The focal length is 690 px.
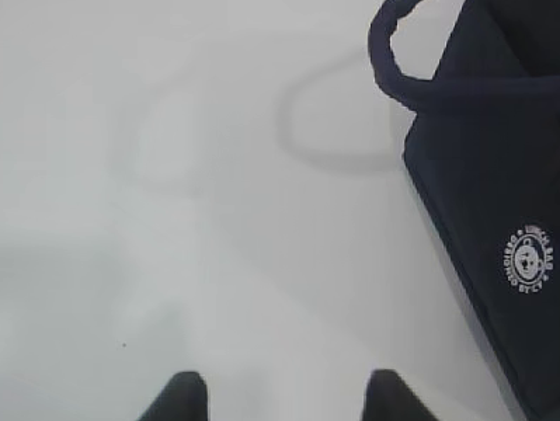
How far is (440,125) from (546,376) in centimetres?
15.6

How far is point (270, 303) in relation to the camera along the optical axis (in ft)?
1.335

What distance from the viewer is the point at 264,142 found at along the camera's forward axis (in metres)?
0.495

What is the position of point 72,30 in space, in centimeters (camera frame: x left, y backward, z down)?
(17.2, -57.9, -14.9)

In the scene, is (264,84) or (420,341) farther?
(264,84)

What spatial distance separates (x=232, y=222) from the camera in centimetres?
44.7

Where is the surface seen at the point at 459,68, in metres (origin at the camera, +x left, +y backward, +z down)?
(-0.102, -0.398, -0.081)

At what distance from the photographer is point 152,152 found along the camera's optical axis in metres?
0.488

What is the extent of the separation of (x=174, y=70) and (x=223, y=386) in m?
0.274

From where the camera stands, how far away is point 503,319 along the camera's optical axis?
1.207 ft

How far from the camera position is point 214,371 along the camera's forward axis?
378 mm

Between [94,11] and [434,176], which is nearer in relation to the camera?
[434,176]

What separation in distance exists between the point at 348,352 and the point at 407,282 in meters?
0.062

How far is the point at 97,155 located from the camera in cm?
48.5

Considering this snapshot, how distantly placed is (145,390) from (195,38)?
0.314 metres

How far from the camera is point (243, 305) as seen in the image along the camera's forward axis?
0.406 meters

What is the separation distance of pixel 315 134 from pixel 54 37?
0.784ft

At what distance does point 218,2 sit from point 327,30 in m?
0.101

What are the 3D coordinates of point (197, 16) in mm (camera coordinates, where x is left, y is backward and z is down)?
(70, -594, -165)

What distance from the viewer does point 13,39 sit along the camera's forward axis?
1.871 feet
